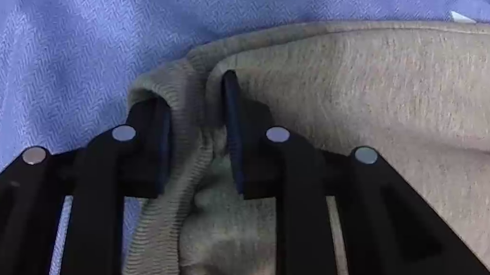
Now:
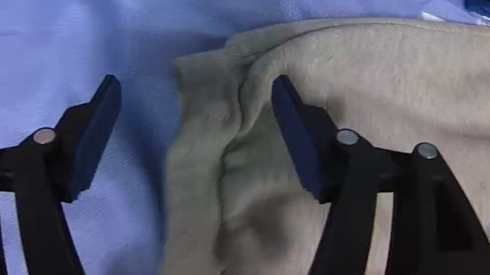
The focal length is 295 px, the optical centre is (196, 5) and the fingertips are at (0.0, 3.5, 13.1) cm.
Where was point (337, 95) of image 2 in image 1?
[334, 118]
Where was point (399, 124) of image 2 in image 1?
[417, 152]
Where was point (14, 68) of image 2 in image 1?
out of view
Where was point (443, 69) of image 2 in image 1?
[476, 80]
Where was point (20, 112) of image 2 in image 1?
out of view
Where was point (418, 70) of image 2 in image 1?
[445, 85]
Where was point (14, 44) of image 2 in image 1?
out of view
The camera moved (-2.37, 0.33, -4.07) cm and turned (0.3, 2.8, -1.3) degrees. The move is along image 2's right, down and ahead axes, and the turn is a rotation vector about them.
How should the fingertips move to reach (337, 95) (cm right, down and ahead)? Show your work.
Match in image 1: (334, 118)
Lens distortion: too large to triangulate
Estimated depth ≈ 15.7 cm
Right of the camera ≈ 8.6 cm
Down from the camera ≈ 5.5 cm
Offset = (right, down, depth) - fingertips = (8.6, 5.5, 15.7) - (0.0, 3.5, 13.1) = (8.6, 2.0, 2.6) cm
Would the fingertips close on that exact spot? no
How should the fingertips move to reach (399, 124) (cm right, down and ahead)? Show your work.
Match in image 1: (417, 152)
Lens distortion: too large to triangulate
Estimated depth ≈ 15.2 cm
Right of the camera ≈ 13.8 cm
Down from the camera ≈ 8.1 cm
Offset = (right, down, depth) - fingertips = (13.8, 8.1, 15.2) - (0.0, 3.5, 13.1) = (13.8, 4.6, 2.1) cm
Would the fingertips close on that exact spot? no
